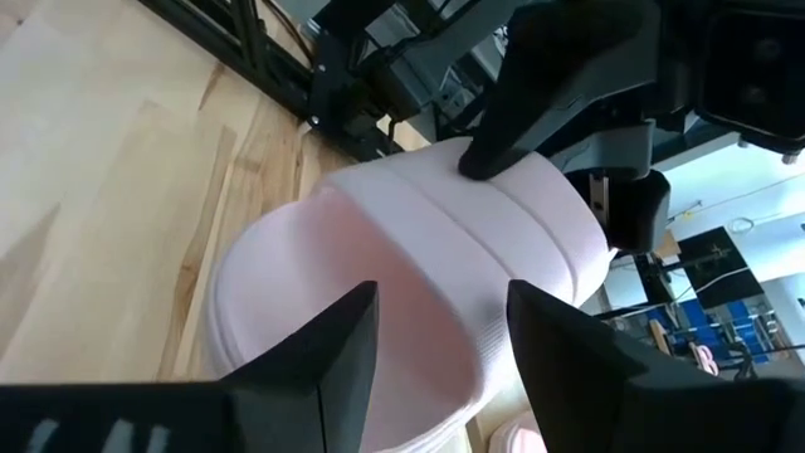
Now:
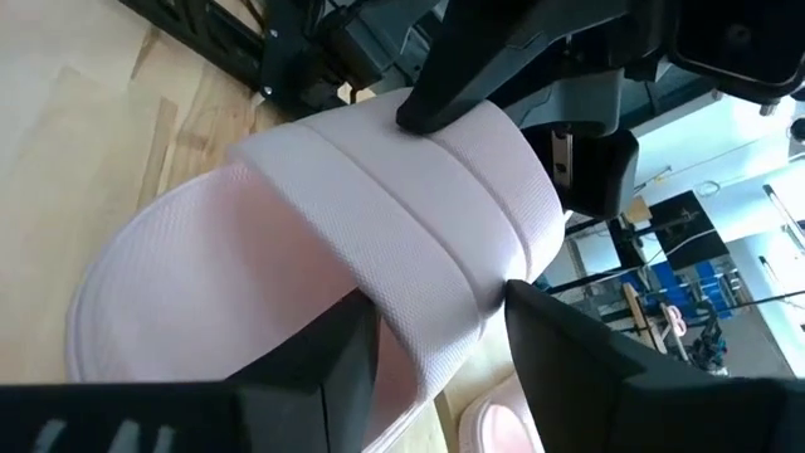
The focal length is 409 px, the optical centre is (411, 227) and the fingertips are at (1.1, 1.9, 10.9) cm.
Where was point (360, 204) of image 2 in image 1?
[441, 233]
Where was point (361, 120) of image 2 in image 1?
[430, 164]
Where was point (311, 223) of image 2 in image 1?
[396, 243]
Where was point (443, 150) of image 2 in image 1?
[501, 192]
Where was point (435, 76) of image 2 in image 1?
[491, 131]
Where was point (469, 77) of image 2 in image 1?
[520, 132]
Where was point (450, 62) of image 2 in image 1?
[504, 119]
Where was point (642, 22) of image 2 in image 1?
[667, 83]
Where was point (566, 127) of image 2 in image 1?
[602, 171]
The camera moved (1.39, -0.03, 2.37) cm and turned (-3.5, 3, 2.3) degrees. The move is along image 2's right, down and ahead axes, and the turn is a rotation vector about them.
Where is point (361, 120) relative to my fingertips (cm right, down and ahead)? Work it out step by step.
Match in image 1: (430, 164)
Lens distortion: small
Corrected for the turn = (430, 164) rotated by (3.5, -3, -2.3) degrees = (406, 138)
Parallax in x = 406 - 361 = 45 px
Pixels from centre = 406 - 411 = -5 px
Depth = (focal length · move right - pixels from centre · move ahead) / parallax = (409 · 1.39 - (-5) · 2.37) / 45 = (568.51 - (-11.85)) / 45 = 580.36 / 45 = 12.9 cm
Right of the camera = (x - centre x) · depth / focal length = (361 - 411) · 12.9 / 409 = -1.6 cm
Down from the camera = (y - centre y) · depth / focal length = (120 - 227) · 12.9 / 409 = -3.4 cm
From the fingertips = (right, down, depth) - fingertips = (-1.6, -3.4, 12.9) - (1.1, 1.9, 10.9) = (-2.7, -5.3, 2.0) cm
Between the fingers? no
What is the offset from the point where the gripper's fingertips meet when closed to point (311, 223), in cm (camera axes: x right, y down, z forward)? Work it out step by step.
Match in image 1: (396, 243)
Lens distortion: small
Corrected for the turn = (396, 243) rotated by (3.5, -3, -2.3) degrees = (375, 219)
Parallax in x = 375 - 311 = 64 px
Pixels from centre = 375 - 411 = -36 px
Depth = (focal length · move right - pixels from centre · move ahead) / parallax = (409 · 1.39 - (-36) · 2.37) / 64 = (568.51 - (-85.32)) / 64 = 653.83 / 64 = 10.2 cm
Right of the camera = (x - centre x) · depth / focal length = (311 - 411) · 10.2 / 409 = -2.5 cm
Down from the camera = (y - centre y) · depth / focal length = (223 - 227) · 10.2 / 409 = -0.1 cm
From the fingertips = (right, down, depth) - fingertips = (-2.5, -0.1, 10.2) - (1.1, 1.9, 10.9) = (-3.6, -2.0, -0.7) cm
Between the fingers? no
